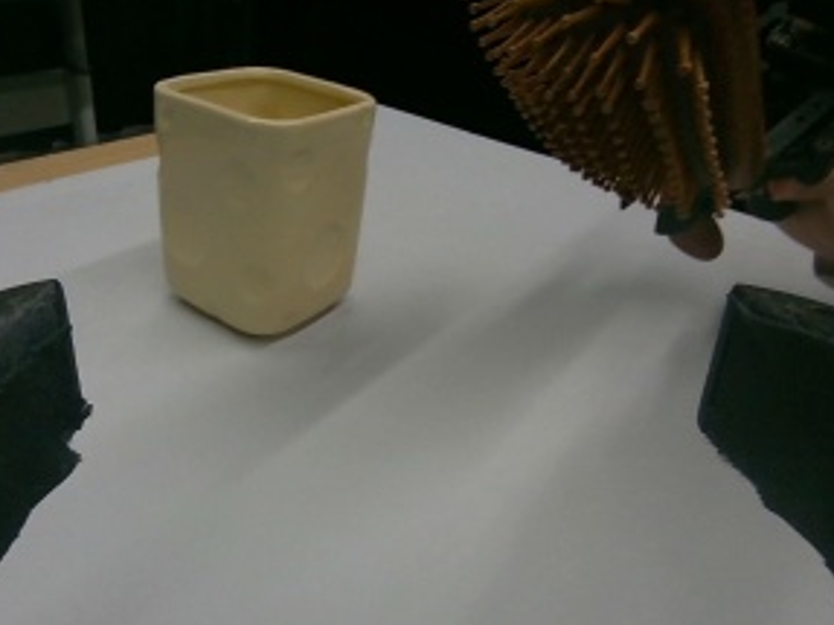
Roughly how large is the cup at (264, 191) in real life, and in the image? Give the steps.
Real size ≈ 13.7 cm
Edges: (264, 68), (264, 332)
Size in the image = 332 - 68 = 264 px
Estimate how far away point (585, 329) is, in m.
0.354
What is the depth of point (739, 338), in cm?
7.8
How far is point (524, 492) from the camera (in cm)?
24.8
